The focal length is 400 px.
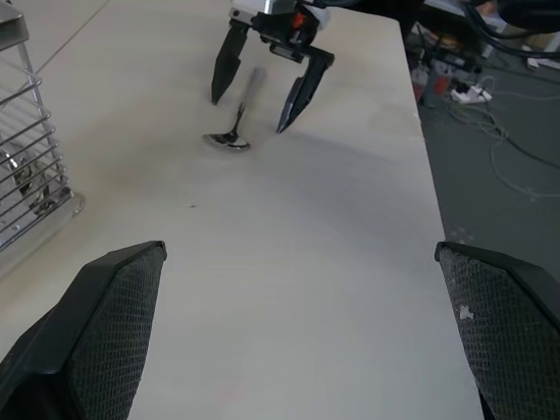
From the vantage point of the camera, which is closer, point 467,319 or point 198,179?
point 467,319

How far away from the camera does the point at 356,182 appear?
1.157ft

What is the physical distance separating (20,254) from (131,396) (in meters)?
0.215

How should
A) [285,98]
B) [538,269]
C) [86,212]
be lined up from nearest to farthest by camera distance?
[538,269], [86,212], [285,98]

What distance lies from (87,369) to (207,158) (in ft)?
0.936

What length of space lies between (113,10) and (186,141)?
25.7 centimetres

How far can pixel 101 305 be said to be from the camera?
66 mm

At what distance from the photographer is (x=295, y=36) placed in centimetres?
34.7

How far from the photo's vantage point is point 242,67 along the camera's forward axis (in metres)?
0.437

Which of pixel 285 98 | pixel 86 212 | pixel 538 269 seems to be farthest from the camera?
pixel 285 98

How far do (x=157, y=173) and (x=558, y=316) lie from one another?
288 mm

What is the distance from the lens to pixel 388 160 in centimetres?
38.4

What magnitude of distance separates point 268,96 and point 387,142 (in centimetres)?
12.6

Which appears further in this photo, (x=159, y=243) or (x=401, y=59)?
(x=401, y=59)

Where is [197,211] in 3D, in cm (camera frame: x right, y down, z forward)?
(-6.1, 0.1, 29.6)

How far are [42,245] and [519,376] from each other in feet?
0.883

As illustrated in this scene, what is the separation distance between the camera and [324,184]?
1.127 feet

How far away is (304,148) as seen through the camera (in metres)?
0.370

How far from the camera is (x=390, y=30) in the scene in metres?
0.608

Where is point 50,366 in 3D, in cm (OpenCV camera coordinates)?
(-3.3, 2.2, 5.5)

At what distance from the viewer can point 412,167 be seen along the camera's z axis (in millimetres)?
384

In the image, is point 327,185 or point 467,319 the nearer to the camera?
point 467,319

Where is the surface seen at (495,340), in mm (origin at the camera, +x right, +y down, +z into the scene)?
(42, 26, 79)
